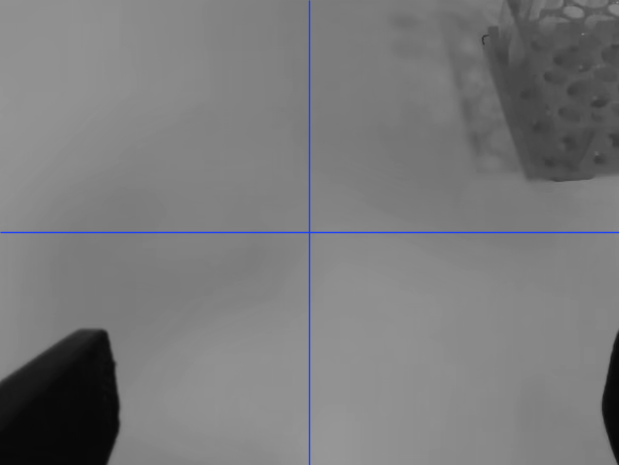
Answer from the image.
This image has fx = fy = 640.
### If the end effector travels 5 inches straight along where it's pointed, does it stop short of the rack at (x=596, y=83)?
yes

